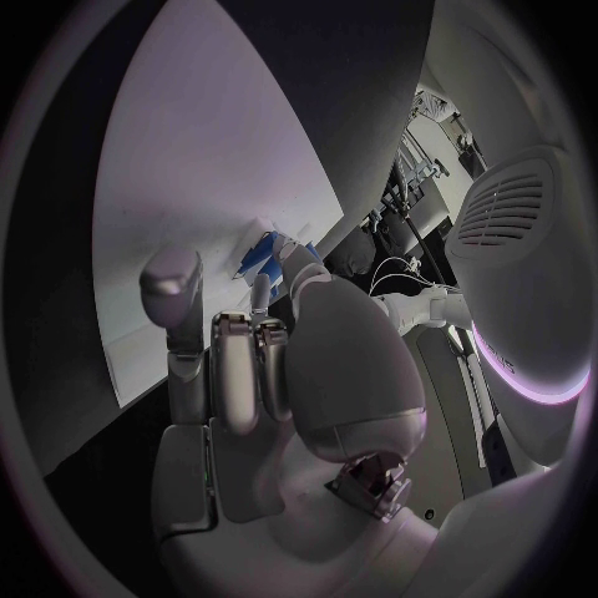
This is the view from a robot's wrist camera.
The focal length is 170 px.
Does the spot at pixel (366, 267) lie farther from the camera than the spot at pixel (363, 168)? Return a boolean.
true
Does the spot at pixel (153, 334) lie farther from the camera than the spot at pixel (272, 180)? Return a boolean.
true
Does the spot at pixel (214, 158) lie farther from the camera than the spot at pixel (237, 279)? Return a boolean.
false
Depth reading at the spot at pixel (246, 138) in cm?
6.6
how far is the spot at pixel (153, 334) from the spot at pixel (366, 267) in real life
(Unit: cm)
139.1
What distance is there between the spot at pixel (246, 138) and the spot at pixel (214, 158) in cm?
1.7
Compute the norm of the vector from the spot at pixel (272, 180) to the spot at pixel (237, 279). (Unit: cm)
12.4
